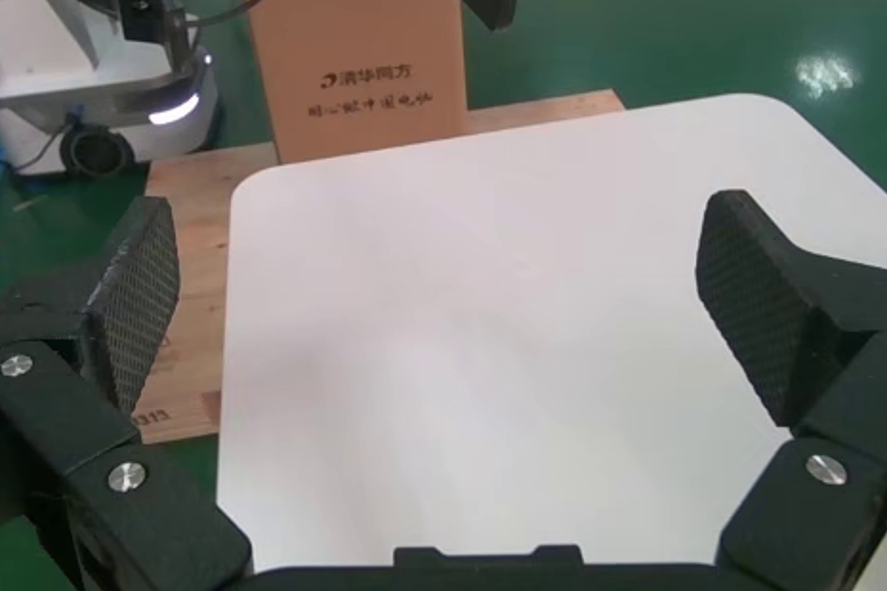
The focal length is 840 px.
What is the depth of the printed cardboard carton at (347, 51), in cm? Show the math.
Actual size ~ 35.6 cm
Opposite edges: (259, 65), (462, 34)
Apparent size = sqrt((462 - 259)**2 + (65 - 34)**2) = 205 px
Depth = focal length * actual size / apparent size = 840 * 35.6 / 205 = 145.9 cm
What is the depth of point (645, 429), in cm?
52.9
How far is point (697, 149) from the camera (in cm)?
79.3
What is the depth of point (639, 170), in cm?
76.4
